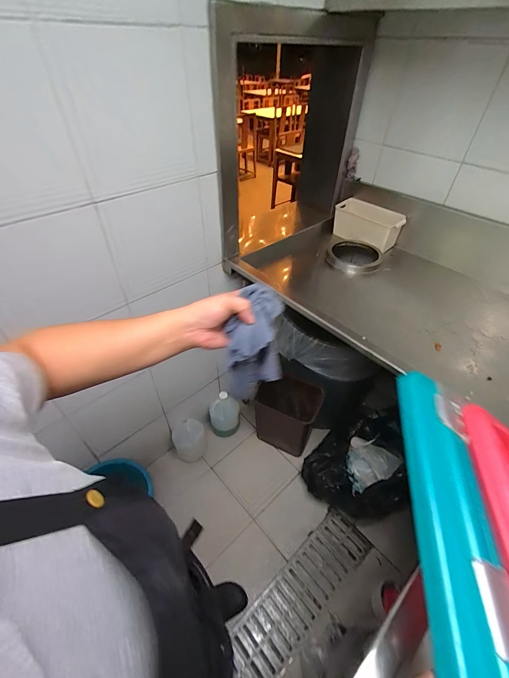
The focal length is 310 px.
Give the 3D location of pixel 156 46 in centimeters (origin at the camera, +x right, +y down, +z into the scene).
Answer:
(-22.4, -66.6, 70.0)

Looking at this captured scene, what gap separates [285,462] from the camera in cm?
156.8

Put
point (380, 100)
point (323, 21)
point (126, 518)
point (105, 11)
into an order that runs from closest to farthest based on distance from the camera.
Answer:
1. point (126, 518)
2. point (105, 11)
3. point (323, 21)
4. point (380, 100)

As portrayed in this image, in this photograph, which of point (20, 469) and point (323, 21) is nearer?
point (20, 469)

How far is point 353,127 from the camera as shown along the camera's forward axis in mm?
1261

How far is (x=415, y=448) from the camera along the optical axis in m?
0.437

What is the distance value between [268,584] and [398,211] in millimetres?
1615

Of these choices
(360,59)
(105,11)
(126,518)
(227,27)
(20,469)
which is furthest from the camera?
(360,59)

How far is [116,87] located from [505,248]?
1414mm

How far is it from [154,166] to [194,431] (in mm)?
1158

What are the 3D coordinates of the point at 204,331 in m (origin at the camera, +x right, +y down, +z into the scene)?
(-0.072, -0.011, 0.446)

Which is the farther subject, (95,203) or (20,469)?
(95,203)

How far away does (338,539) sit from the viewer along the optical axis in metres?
1.339

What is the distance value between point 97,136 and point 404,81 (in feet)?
3.511

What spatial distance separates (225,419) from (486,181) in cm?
144.0

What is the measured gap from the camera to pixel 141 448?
145.8 centimetres

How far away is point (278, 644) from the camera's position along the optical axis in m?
1.106

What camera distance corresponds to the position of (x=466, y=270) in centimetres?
128.3

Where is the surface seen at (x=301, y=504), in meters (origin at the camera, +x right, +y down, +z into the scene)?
(0.216, 0.762, 1.416)

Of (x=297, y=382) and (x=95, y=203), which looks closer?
(x=95, y=203)

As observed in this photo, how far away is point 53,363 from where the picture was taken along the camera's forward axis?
40.3 centimetres

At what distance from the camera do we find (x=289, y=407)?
1545mm

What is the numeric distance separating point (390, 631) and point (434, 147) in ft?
4.676
